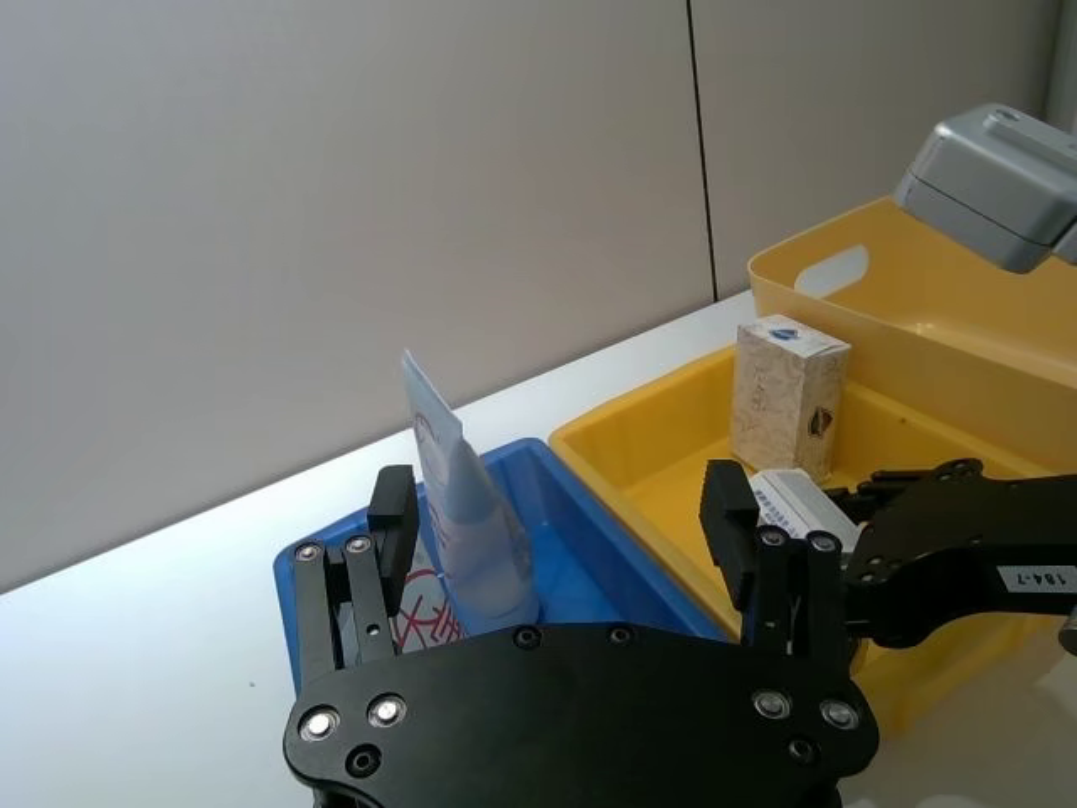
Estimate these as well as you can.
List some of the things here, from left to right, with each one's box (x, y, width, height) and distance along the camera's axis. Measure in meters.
blue plastic bin: [274, 439, 450, 243]; 0.406 m
yellow plastic bin: [550, 348, 505, 384]; 0.466 m
beige cardboard box: [730, 315, 120, 166]; 0.396 m
yellow plastic bin: [749, 199, 328, 272]; 0.561 m

